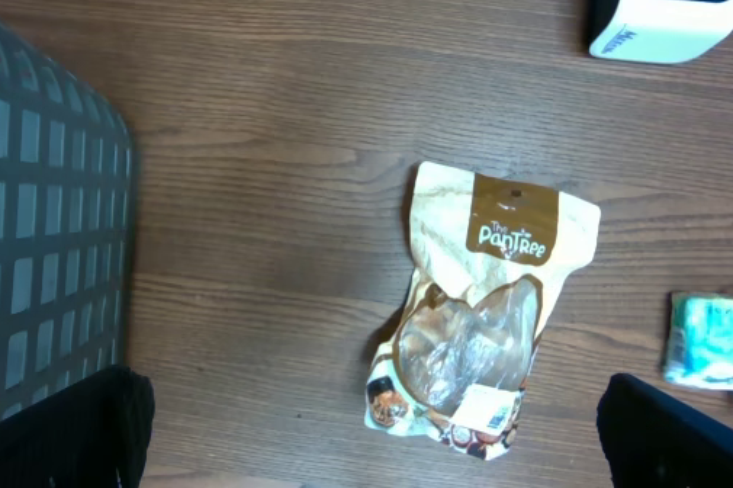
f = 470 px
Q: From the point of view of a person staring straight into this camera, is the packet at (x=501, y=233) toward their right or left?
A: left
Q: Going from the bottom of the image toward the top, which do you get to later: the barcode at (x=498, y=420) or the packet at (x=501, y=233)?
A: the packet
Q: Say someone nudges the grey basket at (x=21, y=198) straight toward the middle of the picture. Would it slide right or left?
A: right
